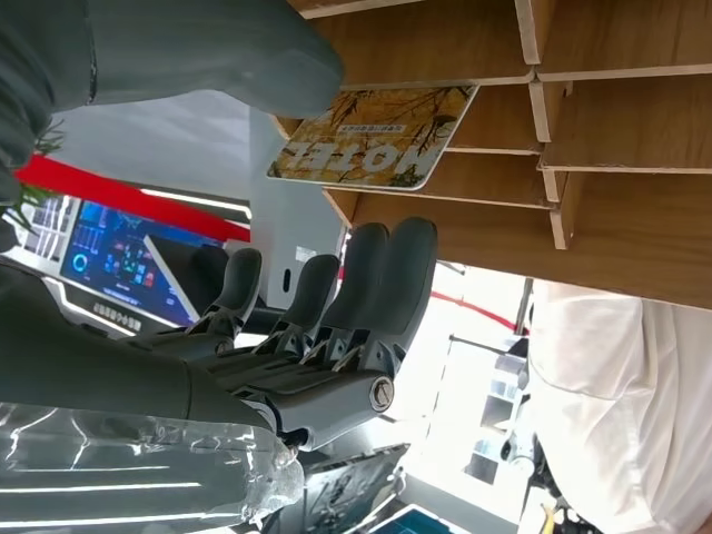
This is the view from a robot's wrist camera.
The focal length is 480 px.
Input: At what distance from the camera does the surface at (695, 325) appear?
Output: About 44.3 cm
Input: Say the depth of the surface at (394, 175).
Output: About 11.6 cm
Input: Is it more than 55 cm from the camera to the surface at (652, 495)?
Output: Nope
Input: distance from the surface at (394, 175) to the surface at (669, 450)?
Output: About 44.3 cm
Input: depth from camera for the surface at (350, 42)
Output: About 14.9 cm
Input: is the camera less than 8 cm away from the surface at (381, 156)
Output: Nope
